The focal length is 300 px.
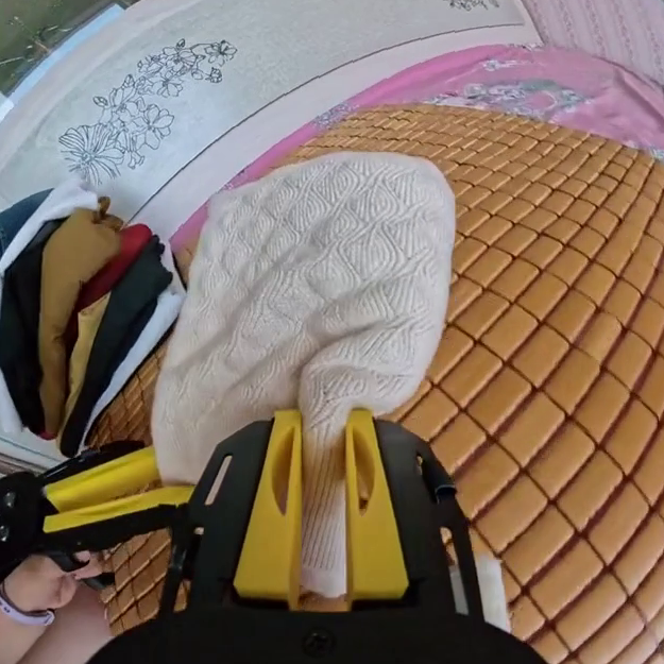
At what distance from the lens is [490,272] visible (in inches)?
7.89

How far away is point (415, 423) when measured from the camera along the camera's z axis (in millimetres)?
161

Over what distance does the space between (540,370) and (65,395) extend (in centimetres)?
49.5

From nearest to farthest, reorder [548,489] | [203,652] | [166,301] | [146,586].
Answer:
1. [203,652]
2. [548,489]
3. [146,586]
4. [166,301]

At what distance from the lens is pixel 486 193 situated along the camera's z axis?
256 millimetres

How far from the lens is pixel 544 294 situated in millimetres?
172

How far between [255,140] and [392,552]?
2.436 feet

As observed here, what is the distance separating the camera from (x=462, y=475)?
13.2 cm

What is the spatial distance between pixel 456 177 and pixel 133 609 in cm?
52.7

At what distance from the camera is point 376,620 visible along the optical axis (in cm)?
3.6

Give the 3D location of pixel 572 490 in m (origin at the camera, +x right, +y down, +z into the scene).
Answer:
(0.119, 0.068, 0.103)

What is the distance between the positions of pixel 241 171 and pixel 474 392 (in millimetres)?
660

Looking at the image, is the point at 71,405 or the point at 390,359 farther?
the point at 71,405

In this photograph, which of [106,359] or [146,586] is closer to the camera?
[146,586]

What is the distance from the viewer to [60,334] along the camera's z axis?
251 mm

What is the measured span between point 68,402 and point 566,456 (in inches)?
20.14

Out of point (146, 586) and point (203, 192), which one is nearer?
point (146, 586)

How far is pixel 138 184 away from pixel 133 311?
38.5 cm

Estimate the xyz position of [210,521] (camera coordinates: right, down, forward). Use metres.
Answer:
(-0.031, 0.046, 0.060)

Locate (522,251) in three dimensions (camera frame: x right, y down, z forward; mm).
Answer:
(141, -67, 200)

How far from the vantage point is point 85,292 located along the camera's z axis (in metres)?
0.267

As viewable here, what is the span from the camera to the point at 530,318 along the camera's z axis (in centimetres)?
16.7

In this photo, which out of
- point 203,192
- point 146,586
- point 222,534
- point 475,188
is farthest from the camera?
point 203,192
